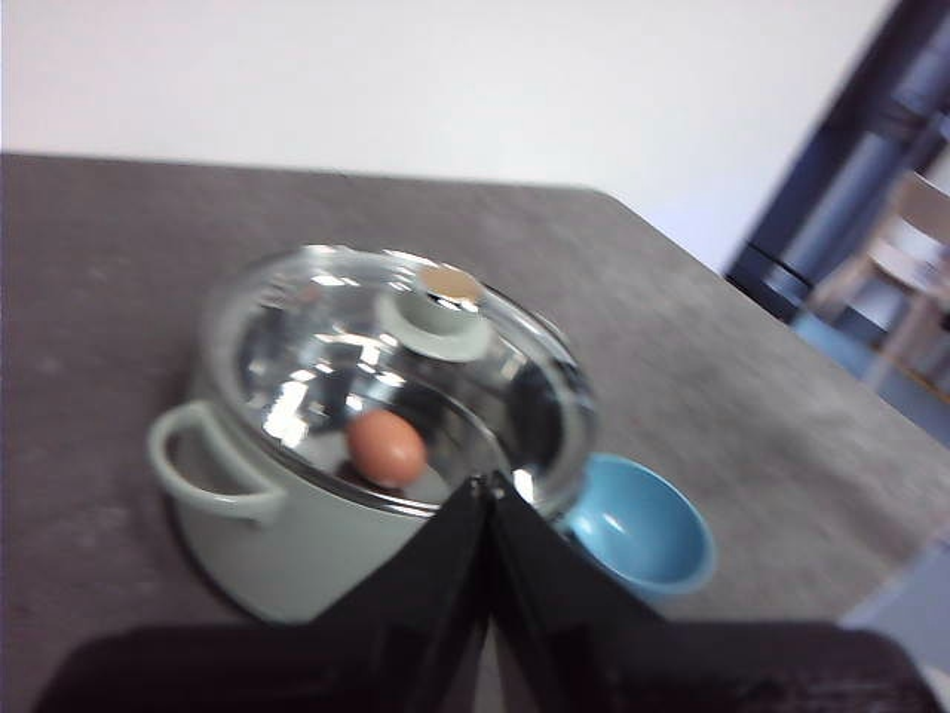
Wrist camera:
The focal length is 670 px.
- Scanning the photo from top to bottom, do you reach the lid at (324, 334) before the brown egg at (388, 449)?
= yes
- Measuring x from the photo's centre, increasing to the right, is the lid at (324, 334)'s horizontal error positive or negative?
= negative
